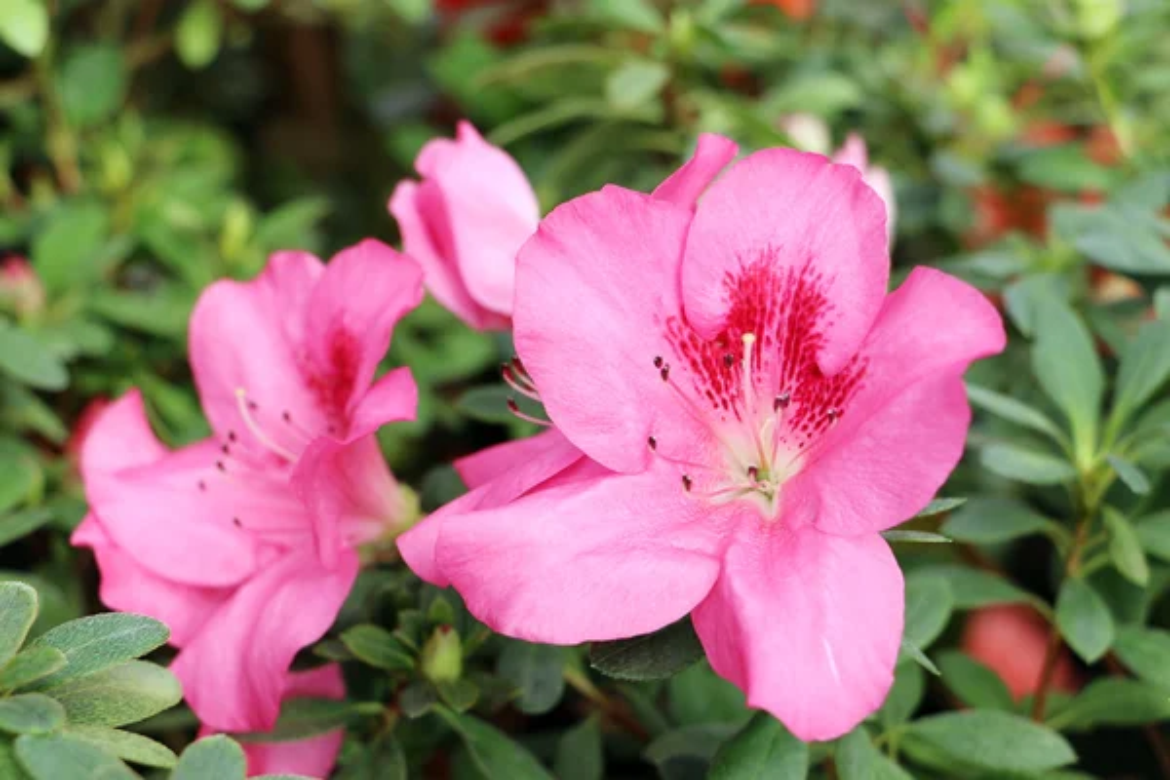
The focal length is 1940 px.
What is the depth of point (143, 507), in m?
0.268
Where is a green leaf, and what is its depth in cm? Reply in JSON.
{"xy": [991, 741], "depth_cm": 26.5}
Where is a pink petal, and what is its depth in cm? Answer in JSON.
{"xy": [584, 558], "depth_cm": 22.9}
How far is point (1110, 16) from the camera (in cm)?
36.3
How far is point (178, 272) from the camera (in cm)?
38.2
